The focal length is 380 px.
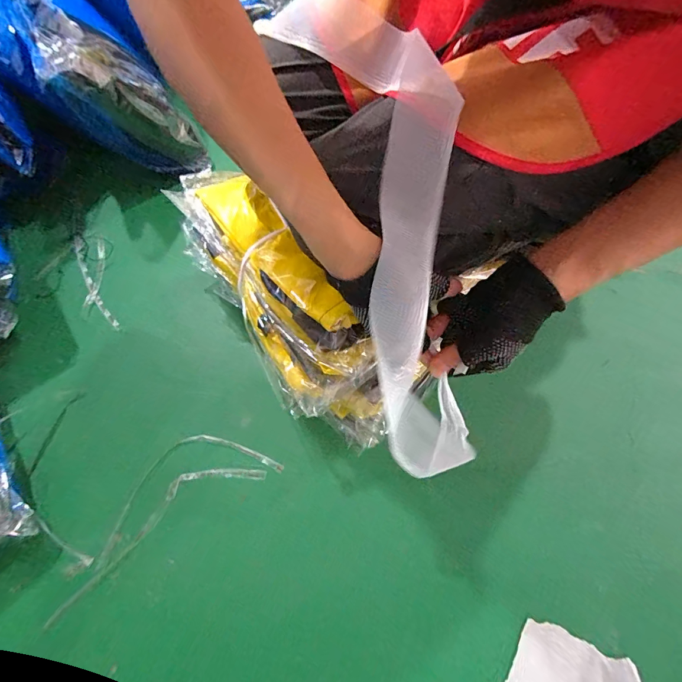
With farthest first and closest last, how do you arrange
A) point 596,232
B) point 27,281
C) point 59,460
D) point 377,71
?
1. point 27,281
2. point 59,460
3. point 377,71
4. point 596,232

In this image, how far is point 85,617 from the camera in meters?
0.39

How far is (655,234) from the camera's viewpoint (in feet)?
0.89

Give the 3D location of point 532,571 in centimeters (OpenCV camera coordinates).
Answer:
(20.8, 25.1, 40.9)

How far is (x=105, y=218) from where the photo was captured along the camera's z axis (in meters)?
0.63

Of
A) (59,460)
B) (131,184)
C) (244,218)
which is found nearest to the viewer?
(244,218)

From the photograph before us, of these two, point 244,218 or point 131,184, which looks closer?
point 244,218

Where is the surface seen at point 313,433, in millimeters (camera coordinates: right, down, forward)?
(-34, 116, 470)

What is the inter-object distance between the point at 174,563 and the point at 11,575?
0.18m

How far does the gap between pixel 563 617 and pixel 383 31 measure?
22.98 inches

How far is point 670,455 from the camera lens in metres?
0.49

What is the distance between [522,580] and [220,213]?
0.52 meters

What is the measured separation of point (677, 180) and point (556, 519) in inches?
14.14

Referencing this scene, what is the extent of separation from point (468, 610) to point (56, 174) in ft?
2.73

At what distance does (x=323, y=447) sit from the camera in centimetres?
46.2

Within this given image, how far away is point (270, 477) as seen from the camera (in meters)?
0.45

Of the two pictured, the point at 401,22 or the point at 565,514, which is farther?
the point at 565,514

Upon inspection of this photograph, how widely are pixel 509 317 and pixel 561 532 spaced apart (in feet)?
0.95

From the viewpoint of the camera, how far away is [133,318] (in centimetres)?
54.8

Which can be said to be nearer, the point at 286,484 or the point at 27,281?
the point at 286,484

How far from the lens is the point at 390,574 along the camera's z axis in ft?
1.32

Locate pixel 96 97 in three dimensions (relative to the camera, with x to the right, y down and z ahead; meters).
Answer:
(-0.316, -0.314, 0.485)

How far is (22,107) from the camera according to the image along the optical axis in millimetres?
536
